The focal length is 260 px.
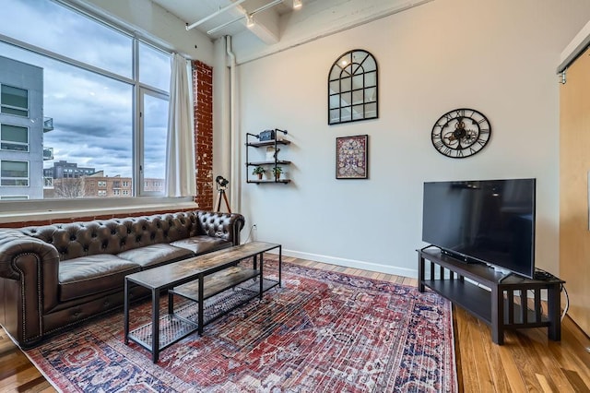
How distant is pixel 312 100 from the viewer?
388cm

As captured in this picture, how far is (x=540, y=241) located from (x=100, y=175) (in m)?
5.09

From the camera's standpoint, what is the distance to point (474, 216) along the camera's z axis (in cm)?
231

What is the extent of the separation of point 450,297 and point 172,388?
221 cm

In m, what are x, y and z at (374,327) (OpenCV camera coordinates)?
(0.64, 1.05, 2.08)

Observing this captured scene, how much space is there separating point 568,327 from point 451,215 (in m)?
1.18

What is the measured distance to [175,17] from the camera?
160 inches

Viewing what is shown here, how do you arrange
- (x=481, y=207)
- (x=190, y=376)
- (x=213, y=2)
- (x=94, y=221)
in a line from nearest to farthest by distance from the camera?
(x=190, y=376)
(x=481, y=207)
(x=94, y=221)
(x=213, y=2)

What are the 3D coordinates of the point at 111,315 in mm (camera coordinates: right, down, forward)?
(-1606, 1034, 2275)

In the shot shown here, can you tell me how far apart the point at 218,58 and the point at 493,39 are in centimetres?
406

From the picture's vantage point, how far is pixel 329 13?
12.0 ft

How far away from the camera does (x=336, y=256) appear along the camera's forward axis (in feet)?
12.3

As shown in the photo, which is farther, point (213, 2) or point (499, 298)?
point (213, 2)

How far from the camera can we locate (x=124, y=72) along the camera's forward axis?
3.66 meters

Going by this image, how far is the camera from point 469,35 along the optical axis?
2855 mm

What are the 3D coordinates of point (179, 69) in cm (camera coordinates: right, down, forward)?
(-184, -201, 414)

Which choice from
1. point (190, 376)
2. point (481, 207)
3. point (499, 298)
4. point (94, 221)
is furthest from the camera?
point (94, 221)

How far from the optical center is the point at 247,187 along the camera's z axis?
180 inches

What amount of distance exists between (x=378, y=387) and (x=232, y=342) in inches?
39.5

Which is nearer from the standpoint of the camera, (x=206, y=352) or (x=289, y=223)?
(x=206, y=352)

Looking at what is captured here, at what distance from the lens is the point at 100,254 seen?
8.76 feet

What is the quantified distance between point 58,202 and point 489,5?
5.17 metres

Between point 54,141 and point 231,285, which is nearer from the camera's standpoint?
point 231,285
